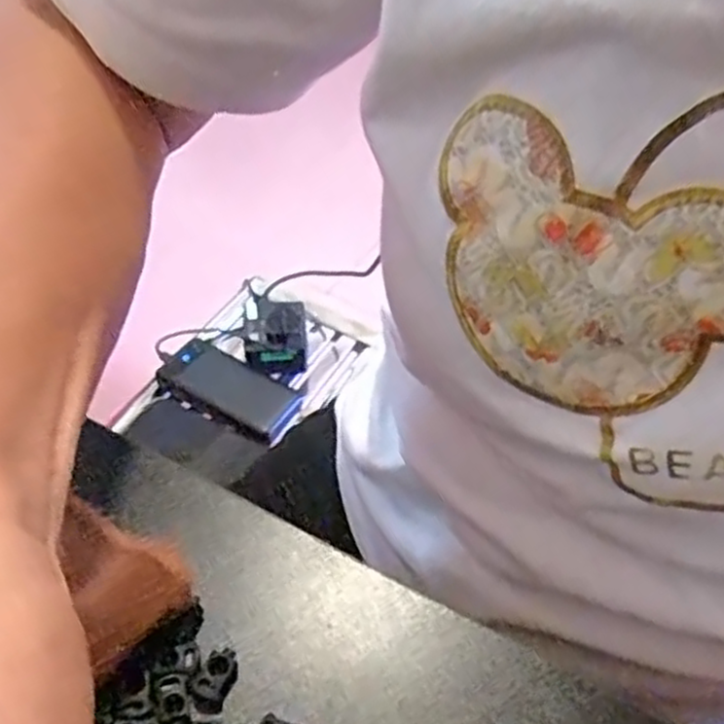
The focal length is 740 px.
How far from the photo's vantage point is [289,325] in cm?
85.8

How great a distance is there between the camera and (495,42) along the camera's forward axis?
19.5 centimetres

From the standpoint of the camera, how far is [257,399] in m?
0.84

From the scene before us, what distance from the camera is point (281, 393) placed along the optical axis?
0.85 m

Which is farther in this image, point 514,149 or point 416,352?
point 416,352

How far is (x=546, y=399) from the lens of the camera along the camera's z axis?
0.23 meters

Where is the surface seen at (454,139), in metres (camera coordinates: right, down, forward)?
(0.027, -0.063, 0.215)

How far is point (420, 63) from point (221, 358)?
66.9 centimetres

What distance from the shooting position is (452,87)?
8.23 inches

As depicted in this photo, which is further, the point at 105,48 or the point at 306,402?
the point at 306,402

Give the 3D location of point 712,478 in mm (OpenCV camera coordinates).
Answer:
(100, 33, 205)

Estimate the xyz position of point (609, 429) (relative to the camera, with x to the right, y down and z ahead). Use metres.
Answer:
(0.076, 0.021, 0.222)

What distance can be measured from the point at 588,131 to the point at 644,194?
0.02m

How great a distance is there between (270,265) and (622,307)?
0.86 metres

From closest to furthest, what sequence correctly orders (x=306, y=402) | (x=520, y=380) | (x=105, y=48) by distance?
1. (x=520, y=380)
2. (x=105, y=48)
3. (x=306, y=402)

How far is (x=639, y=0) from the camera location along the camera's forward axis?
6.88 inches

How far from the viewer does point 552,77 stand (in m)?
0.19

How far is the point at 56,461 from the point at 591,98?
0.522ft

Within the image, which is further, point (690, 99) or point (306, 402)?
point (306, 402)

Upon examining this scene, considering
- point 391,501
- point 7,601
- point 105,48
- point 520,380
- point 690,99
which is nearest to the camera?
point 7,601

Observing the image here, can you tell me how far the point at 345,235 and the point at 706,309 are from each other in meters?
0.89

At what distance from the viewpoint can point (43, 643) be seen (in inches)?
5.06

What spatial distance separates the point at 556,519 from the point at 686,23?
172 mm
